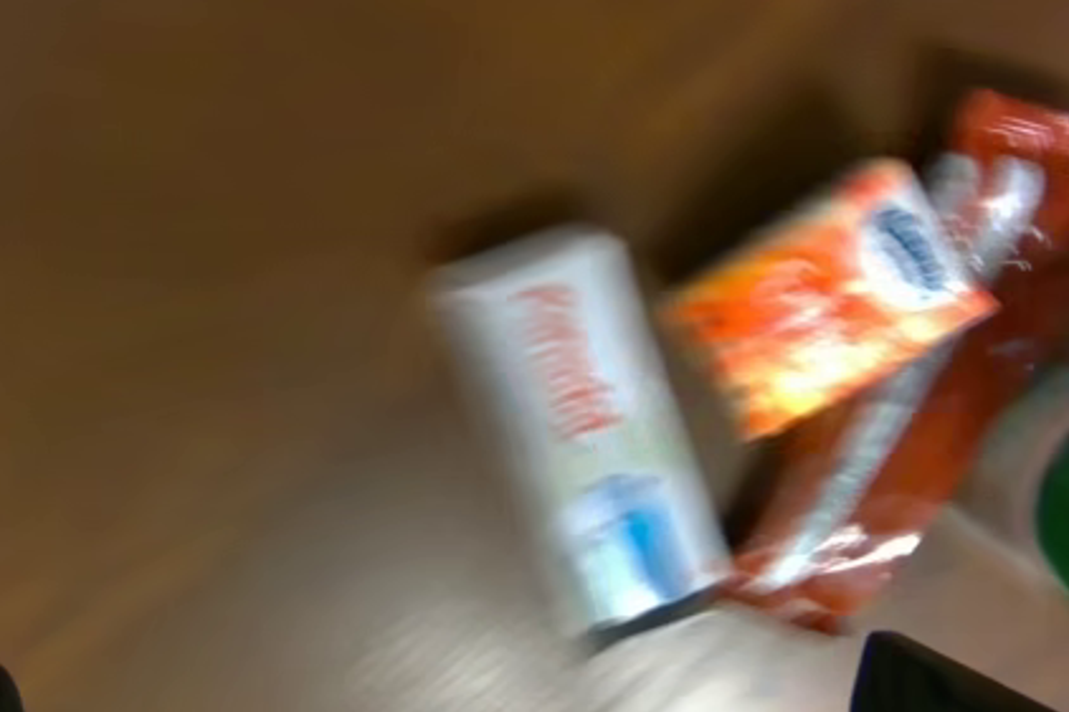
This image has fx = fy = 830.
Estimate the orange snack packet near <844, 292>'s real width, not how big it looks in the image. Looks like 0.068 m.
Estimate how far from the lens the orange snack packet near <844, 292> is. 0.215 m or so.
